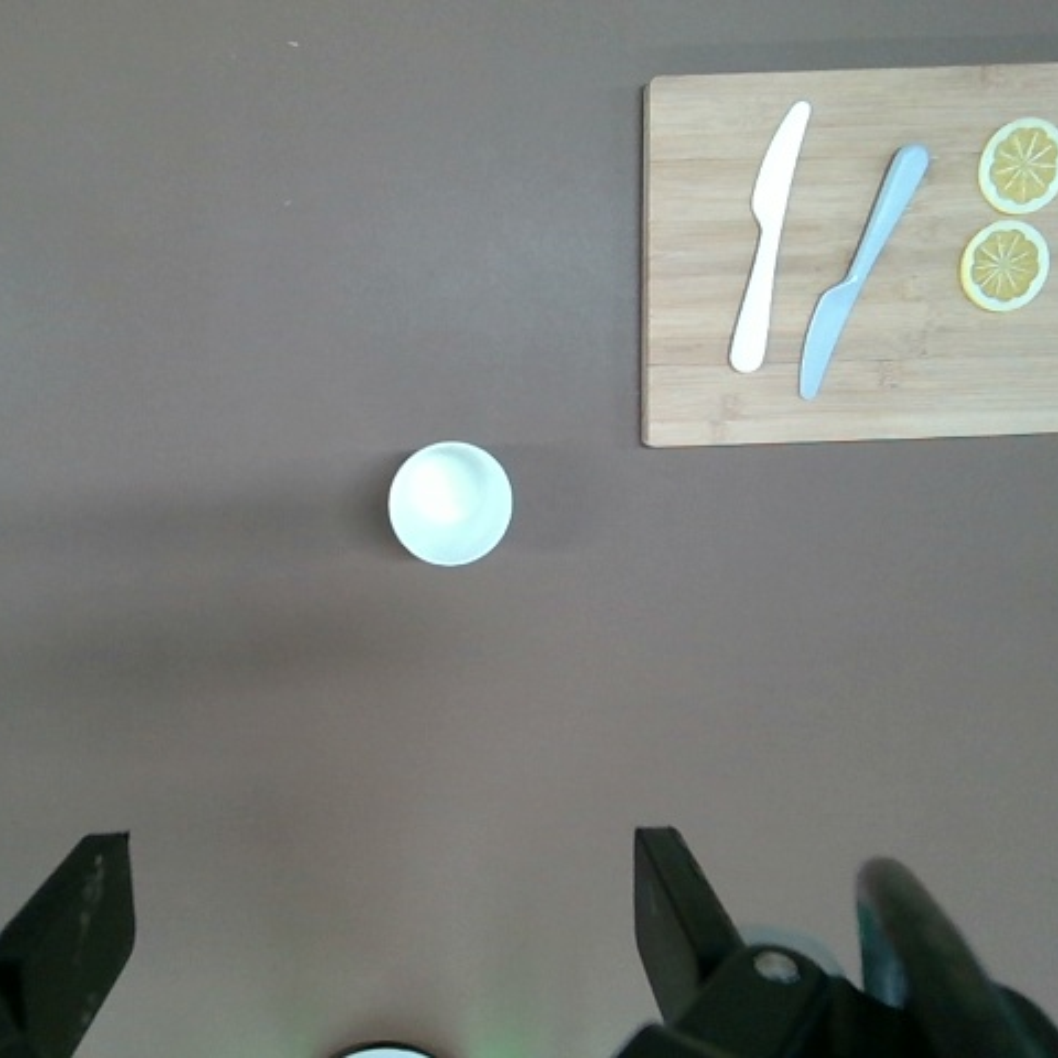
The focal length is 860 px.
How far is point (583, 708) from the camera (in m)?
0.633
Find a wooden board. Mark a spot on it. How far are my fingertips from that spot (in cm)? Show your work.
Where the fingertips would meet: pixel (383, 843), depth ~ 16.4 cm
Wooden board: pixel (876, 406), depth ~ 58.5 cm
Ahead = object depth - fingertip depth = 58.5 - 16.4 = 42.1 cm
Right of the fingertips ~ 31.2 cm
Down from the fingertips ~ -14.7 cm
Total distance = sqrt(ahead**2 + right**2 + down**2) = sqrt(42.1**2 + 31.2**2 + (-14.7)**2) = 54.4 cm
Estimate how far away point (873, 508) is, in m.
0.609
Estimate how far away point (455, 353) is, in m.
0.584
